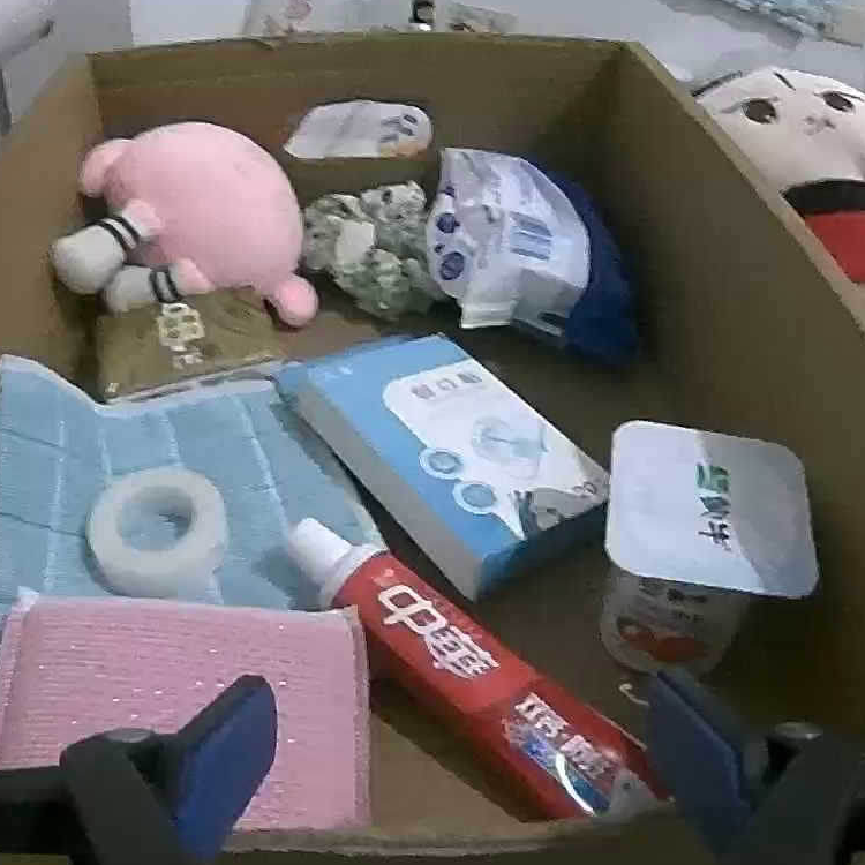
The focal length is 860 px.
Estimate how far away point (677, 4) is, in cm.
156.8
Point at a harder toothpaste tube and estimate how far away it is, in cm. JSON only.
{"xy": [554, 747], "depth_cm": 21.7}
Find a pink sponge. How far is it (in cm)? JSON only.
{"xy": [80, 669], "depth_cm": 21.3}
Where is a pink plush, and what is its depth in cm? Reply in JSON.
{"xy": [208, 211], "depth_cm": 33.9}
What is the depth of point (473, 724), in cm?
22.3
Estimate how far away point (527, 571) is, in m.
0.275
